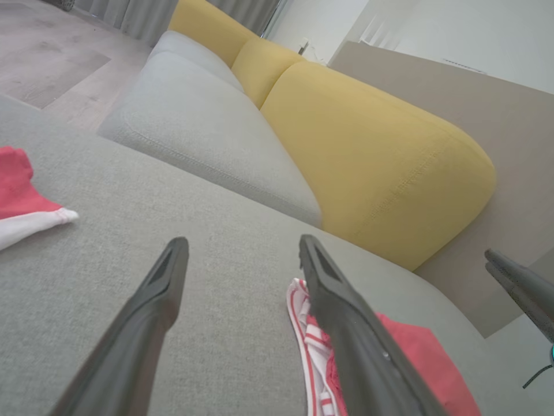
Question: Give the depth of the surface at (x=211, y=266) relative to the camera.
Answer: 26.3 cm

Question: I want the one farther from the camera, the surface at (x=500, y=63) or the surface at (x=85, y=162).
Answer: The surface at (x=500, y=63)

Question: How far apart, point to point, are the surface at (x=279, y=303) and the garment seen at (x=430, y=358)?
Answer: 16.4 cm

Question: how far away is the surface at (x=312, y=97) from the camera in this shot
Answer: 114.8 cm

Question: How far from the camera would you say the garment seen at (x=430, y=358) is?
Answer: 29.3 cm

